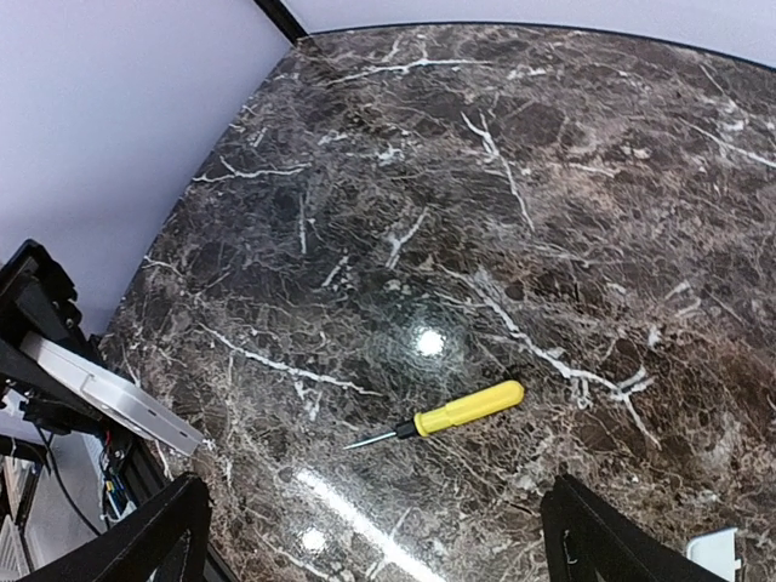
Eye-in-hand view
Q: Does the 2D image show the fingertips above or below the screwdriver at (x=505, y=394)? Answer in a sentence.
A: The fingertips appear below the screwdriver at (x=505, y=394) in the 2D image.
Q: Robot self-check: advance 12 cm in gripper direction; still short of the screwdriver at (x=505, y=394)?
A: yep
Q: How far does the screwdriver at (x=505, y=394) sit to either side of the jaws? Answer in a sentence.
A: For the fingers to line up with the screwdriver at (x=505, y=394), the hand should shift 8.9 cm right.
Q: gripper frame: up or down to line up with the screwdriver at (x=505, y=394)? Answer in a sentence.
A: In the gripper frame, the vertical direction toward the screwdriver at (x=505, y=394) is down.
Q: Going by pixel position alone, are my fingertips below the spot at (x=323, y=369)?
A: Yep.
